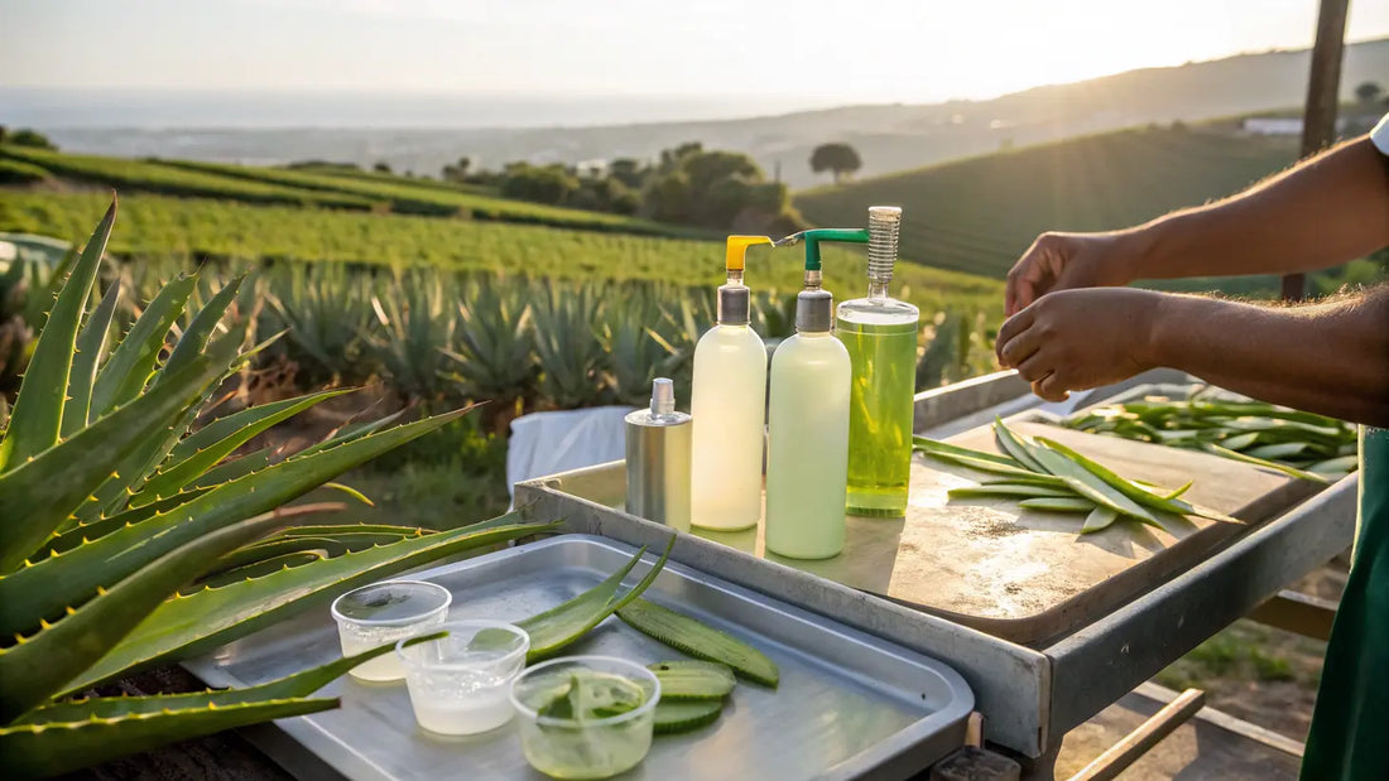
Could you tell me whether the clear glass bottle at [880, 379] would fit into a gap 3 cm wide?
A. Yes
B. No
B
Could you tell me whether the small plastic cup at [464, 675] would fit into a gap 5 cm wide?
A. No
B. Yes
A
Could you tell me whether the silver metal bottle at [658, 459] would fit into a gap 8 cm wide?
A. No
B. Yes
B
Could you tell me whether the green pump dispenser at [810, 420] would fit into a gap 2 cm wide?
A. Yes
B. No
B
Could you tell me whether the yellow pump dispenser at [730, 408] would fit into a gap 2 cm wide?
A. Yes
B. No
B
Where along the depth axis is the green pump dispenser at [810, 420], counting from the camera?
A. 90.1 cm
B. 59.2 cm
A
